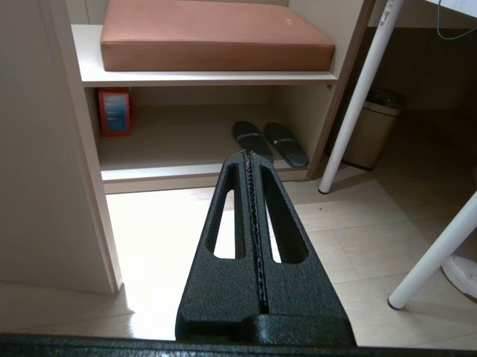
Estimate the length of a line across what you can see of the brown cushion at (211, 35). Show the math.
True span ≈ 69.4 cm
Endpoints: (101, 35), (325, 35)
Span in pixels = 325 - 101 = 224 px
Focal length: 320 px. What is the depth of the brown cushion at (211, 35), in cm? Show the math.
Depth = focal length × true span / span in pixels = 320 × 69.4 / 224 = 99.1 cm
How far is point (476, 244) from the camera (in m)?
1.080
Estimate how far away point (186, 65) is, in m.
0.938
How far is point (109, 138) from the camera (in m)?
1.290
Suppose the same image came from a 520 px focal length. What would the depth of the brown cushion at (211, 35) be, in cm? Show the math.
Depth = focal length × true span / span in pixels = 520 × 69.4 / 224 = 161.1 cm
